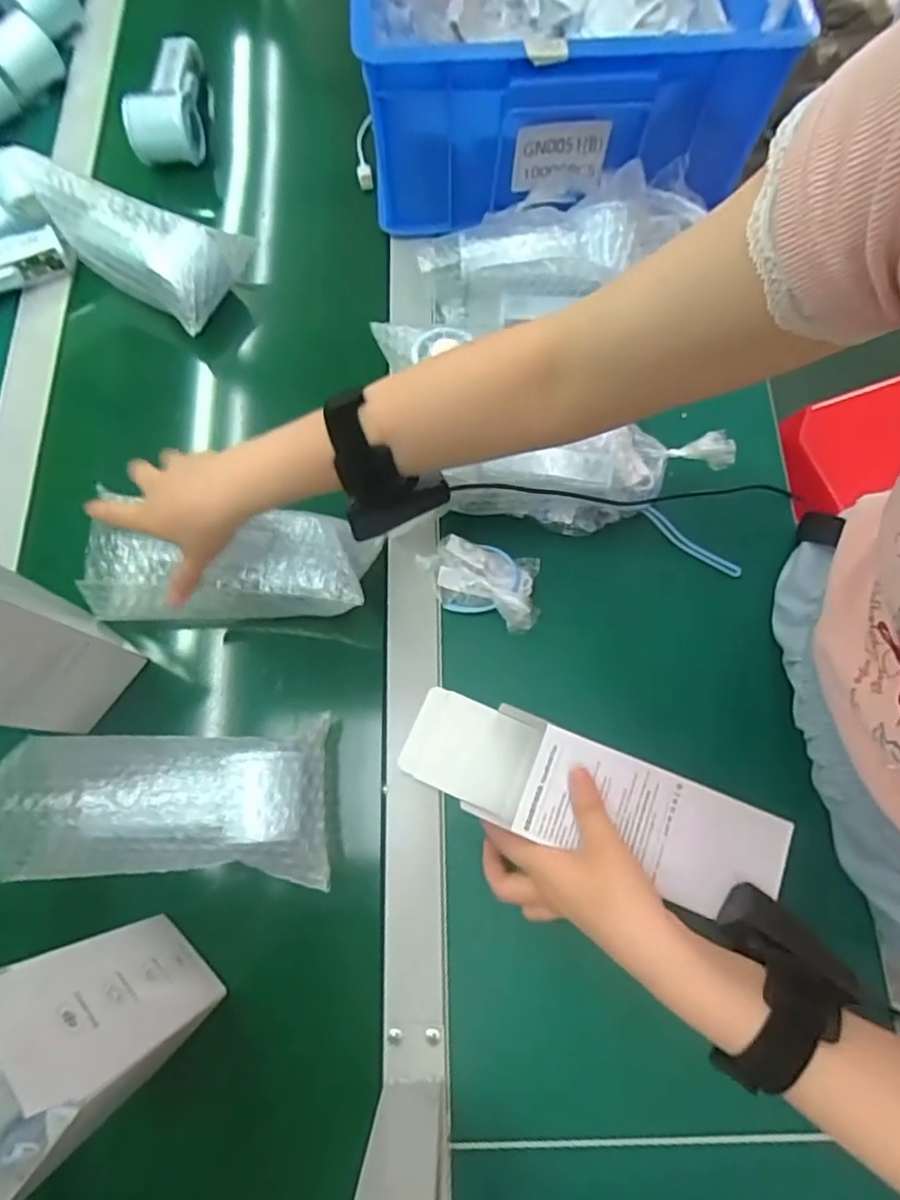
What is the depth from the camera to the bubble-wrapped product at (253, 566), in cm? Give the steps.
Opposite edges: (82, 576), (377, 558)
Real size across the line of sight: about 22.0 cm
Size in the image = sqrt((377 - 82)^2 + (576 - 558)^2) = 296 px
Focal length: about 630 px
Distance from the camera = focal length * real size / size in the image = 630 * 22.0 / 296 = 46.8 cm
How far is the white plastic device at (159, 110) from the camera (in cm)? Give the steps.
Opposite edges: (164, 38), (164, 165)
Real size across the line of sight: about 12.5 cm
Size in the image = 165 - 38 = 127 px
Distance from the camera = focal length * real size / size in the image = 630 * 12.5 / 127 = 62.0 cm
